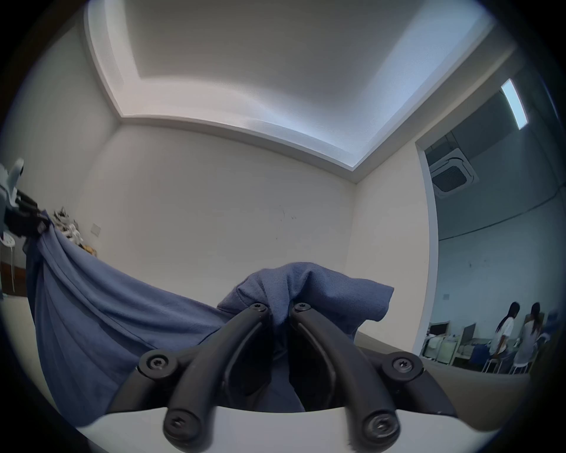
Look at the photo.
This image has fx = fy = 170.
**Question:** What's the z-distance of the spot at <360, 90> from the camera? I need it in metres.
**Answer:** 1.010 metres

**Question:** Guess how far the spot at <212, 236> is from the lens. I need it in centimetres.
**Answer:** 125.1 centimetres

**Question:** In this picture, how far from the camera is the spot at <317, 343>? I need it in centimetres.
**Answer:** 6.0 centimetres

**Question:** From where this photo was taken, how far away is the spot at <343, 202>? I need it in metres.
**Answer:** 1.576 metres

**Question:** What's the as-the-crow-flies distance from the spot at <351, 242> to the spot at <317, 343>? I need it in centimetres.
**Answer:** 152.2 centimetres

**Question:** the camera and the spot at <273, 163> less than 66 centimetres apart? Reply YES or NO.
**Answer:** NO

